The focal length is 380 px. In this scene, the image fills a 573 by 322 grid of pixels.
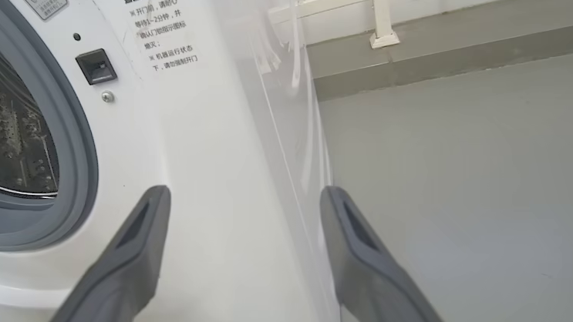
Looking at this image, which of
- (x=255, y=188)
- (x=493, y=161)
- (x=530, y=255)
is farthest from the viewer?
(x=493, y=161)

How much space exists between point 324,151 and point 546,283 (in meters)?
0.343

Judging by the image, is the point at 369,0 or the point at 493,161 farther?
the point at 369,0

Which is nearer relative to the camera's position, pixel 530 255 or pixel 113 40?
pixel 113 40

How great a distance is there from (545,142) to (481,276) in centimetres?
32.1

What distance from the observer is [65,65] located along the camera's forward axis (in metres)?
0.228

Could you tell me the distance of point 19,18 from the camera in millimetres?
213

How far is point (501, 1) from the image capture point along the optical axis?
1.032m

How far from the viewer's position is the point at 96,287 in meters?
0.066

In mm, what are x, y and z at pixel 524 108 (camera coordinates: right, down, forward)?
(472, -105, 807)

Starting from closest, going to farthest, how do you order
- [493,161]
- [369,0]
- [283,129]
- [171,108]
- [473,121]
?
[171,108]
[283,129]
[493,161]
[473,121]
[369,0]

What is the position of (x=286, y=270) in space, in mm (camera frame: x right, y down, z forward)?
(0, 86, 303)

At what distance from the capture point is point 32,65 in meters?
0.227

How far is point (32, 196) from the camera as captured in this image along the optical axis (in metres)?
0.422

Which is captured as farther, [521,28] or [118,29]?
[521,28]

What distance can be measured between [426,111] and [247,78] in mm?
736

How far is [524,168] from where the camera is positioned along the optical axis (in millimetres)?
686

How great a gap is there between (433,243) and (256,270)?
15.40 inches

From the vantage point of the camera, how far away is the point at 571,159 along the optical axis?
2.227 ft

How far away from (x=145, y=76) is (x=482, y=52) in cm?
90.6

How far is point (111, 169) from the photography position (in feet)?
0.922

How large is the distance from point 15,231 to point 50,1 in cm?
25.9

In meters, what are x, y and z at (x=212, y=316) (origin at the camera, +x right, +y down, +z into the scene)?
(-0.069, 0.147, 0.354)
